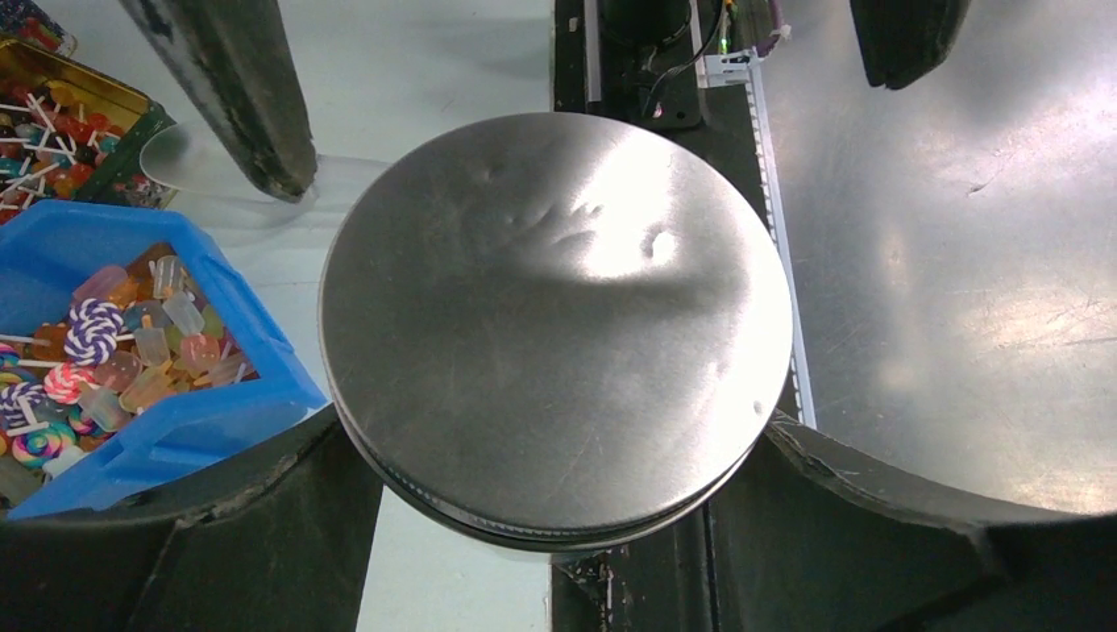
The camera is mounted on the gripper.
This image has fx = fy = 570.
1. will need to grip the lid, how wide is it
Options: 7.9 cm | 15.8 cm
7.9 cm
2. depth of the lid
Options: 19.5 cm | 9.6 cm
9.6 cm
